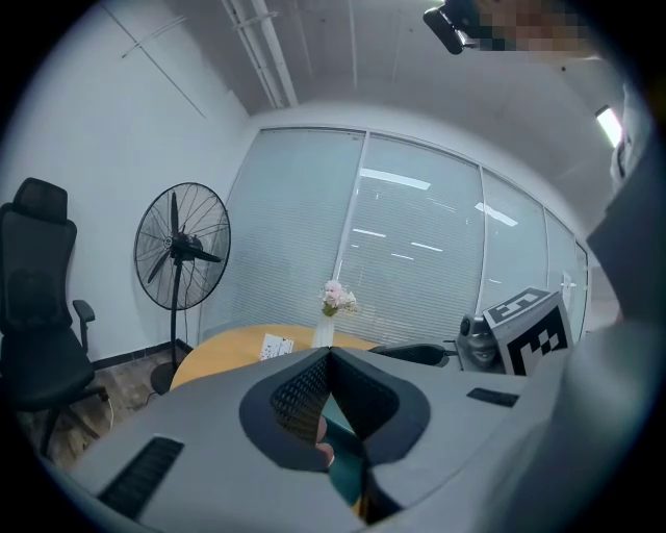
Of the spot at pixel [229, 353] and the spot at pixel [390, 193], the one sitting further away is the spot at pixel [390, 193].
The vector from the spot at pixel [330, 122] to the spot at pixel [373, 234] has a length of 1.236 meters.
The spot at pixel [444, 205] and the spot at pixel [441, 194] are 0.104 meters apart.
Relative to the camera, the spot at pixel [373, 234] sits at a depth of 1.076 meters.
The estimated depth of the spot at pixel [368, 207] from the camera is 1.100 meters.
